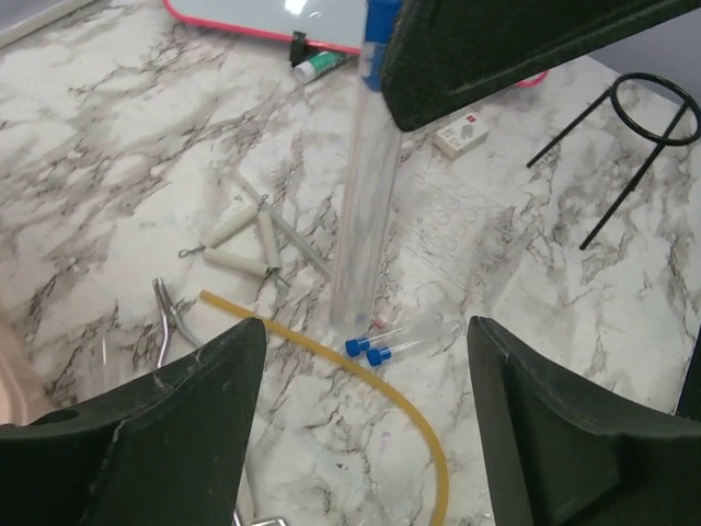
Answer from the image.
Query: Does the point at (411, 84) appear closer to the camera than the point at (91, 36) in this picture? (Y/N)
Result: Y
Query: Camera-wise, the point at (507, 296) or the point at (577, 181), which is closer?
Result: the point at (507, 296)
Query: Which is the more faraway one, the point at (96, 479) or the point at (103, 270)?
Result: the point at (103, 270)
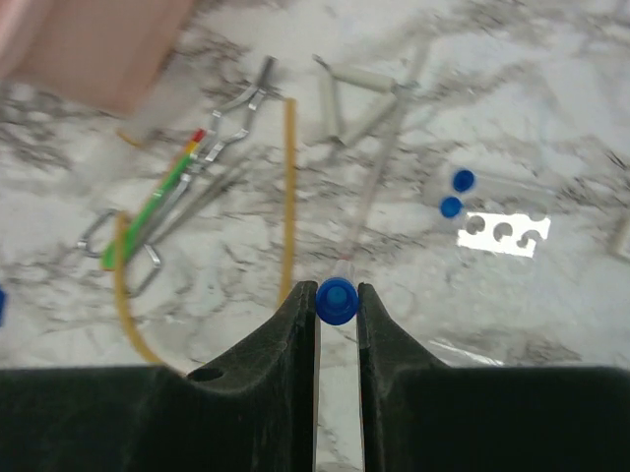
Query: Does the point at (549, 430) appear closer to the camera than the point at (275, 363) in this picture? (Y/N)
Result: Y
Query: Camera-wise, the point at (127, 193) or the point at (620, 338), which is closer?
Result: the point at (620, 338)
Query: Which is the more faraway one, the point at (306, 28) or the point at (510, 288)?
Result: the point at (306, 28)
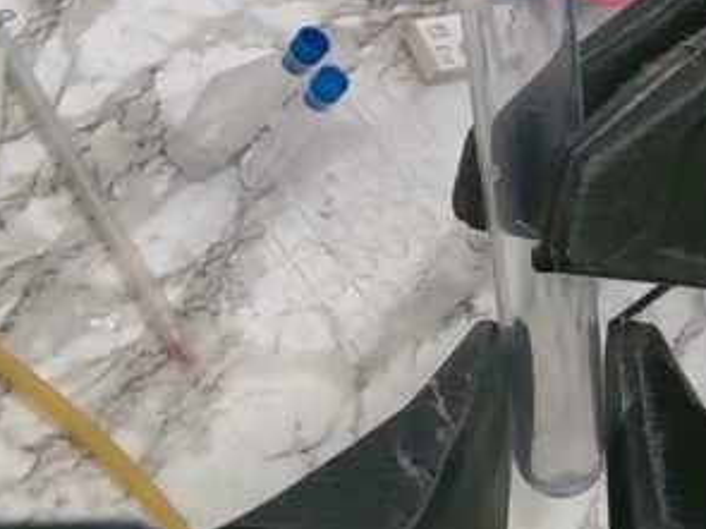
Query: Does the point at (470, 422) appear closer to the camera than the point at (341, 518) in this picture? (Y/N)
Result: N
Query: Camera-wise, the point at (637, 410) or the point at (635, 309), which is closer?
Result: the point at (637, 410)
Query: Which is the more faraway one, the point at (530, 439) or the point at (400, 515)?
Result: the point at (530, 439)
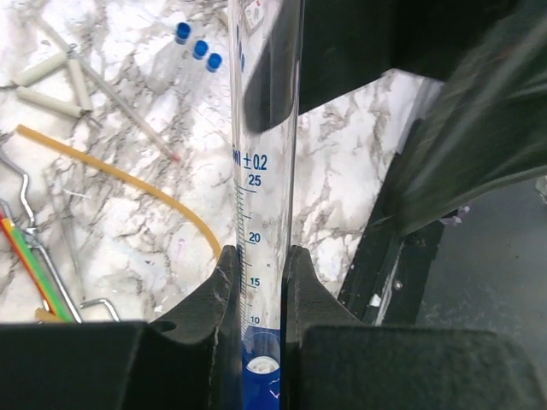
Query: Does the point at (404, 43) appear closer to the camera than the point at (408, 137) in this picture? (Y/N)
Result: Y
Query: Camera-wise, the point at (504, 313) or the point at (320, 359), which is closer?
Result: the point at (320, 359)
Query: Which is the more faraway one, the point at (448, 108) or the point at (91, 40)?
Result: the point at (91, 40)
